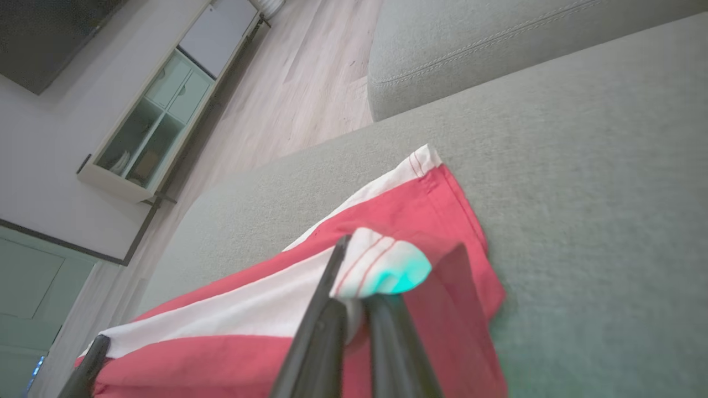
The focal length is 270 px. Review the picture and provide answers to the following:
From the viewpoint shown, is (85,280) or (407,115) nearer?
(407,115)

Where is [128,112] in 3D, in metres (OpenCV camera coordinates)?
(-1.364, -0.657, 1.594)

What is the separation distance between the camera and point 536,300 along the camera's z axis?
0.448ft

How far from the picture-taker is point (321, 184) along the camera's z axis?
0.303 meters

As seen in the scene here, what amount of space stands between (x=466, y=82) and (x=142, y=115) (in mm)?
2111

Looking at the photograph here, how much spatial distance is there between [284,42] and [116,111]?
127.1 centimetres

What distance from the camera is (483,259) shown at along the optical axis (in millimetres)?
152

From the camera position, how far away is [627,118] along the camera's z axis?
152 mm

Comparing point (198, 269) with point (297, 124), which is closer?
point (198, 269)

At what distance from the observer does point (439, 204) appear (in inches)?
7.45

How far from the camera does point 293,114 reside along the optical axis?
136.3cm

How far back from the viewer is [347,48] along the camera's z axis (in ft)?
4.356

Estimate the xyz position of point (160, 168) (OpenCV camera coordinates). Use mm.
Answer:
(-1308, -357, 1809)

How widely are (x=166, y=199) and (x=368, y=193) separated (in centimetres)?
223.4

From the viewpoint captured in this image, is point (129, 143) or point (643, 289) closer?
point (643, 289)

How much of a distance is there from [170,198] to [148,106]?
0.612 m

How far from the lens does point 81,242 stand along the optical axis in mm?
1626

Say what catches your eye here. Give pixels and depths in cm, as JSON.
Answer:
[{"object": "low cabinet", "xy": [160, 121], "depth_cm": 179.7}, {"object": "wooden floor", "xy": [299, 83], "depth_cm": 149.2}, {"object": "white hem", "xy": [423, 160], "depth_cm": 21.3}]
